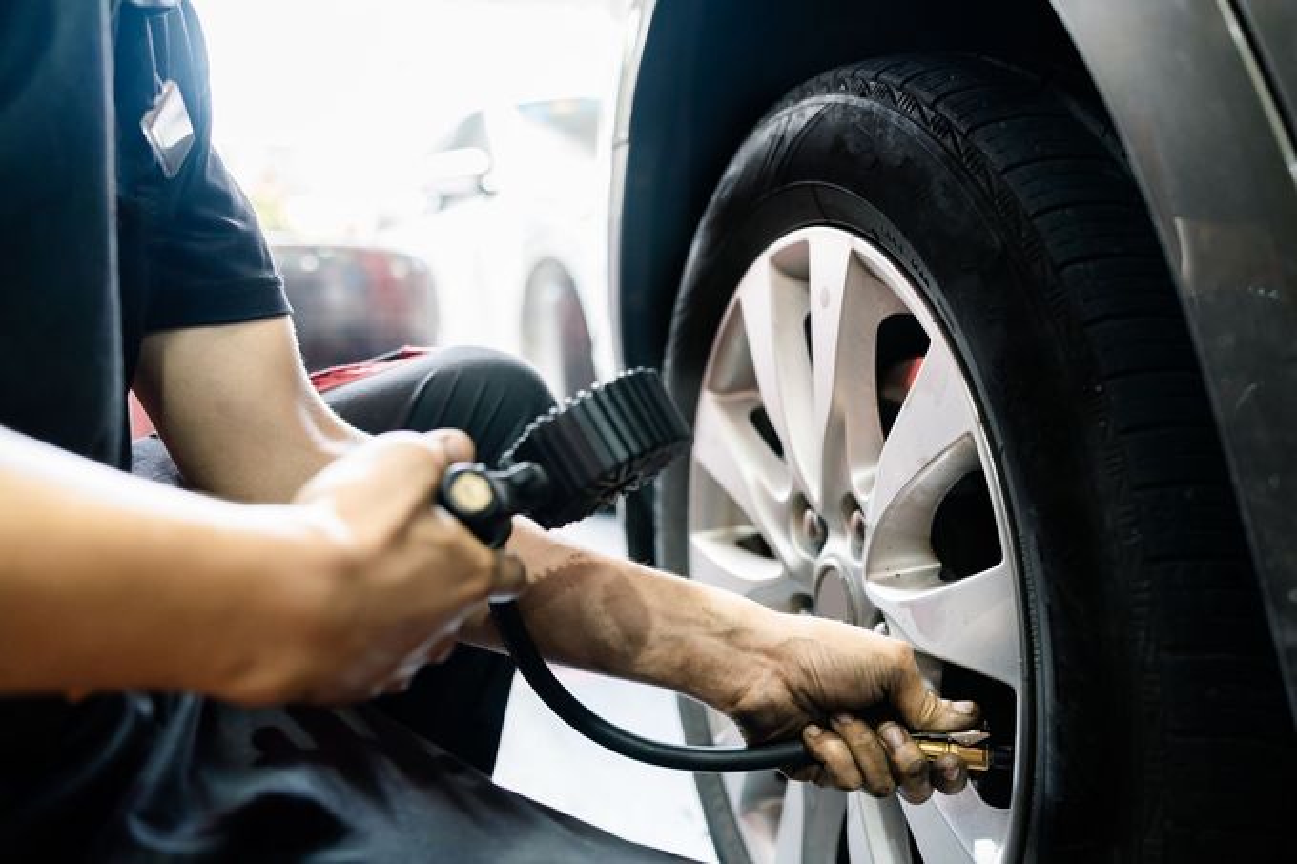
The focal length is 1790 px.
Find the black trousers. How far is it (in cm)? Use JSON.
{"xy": [491, 428], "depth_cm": 137.5}
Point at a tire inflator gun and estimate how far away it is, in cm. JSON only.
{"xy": [575, 491], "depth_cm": 95.7}
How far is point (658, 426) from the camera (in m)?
0.972
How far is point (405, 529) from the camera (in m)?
0.855
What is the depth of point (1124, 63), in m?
0.983
